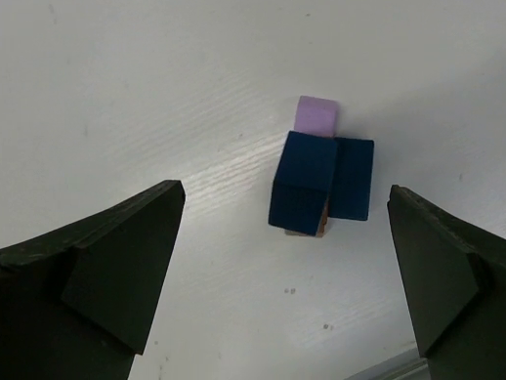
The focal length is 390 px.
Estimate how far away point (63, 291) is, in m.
0.076
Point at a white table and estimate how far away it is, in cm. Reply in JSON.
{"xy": [132, 29], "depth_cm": 31.3}
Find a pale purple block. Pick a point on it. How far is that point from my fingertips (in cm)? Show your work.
Where the fingertips would meet: at (283, 192), depth ~ 14.9 cm
Pale purple block: at (316, 114), depth ~ 28.6 cm
Forward = object depth - fingertip depth = 28.6 - 14.9 = 13.7 cm
Right of the fingertips ~ 1.9 cm
Down from the fingertips ~ -4.2 cm
Total distance = sqrt(forward**2 + right**2 + down**2) = sqrt(13.7**2 + 1.9**2 + (-4.2)**2) = 14.5 cm
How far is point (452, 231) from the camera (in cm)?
9.6
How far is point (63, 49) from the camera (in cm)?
31.4
